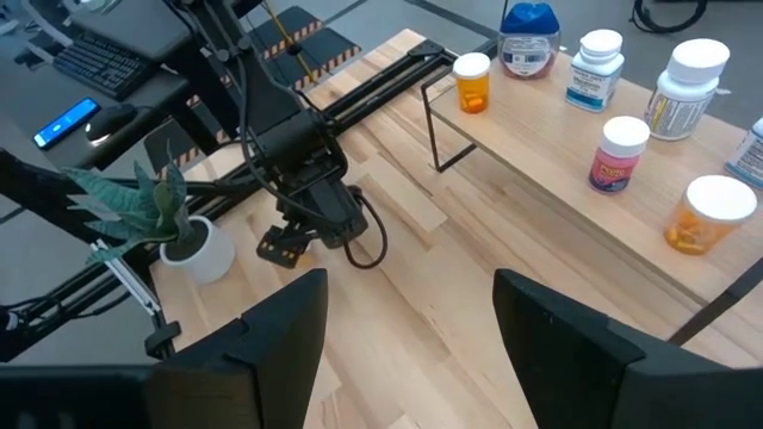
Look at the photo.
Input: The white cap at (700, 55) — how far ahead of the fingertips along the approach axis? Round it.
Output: ~29 cm
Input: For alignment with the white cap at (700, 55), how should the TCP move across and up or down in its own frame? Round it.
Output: Right: 29 cm, then up: 7 cm
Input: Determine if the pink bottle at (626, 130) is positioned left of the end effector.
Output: Nope
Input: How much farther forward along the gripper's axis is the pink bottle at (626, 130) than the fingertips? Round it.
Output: ~27 cm
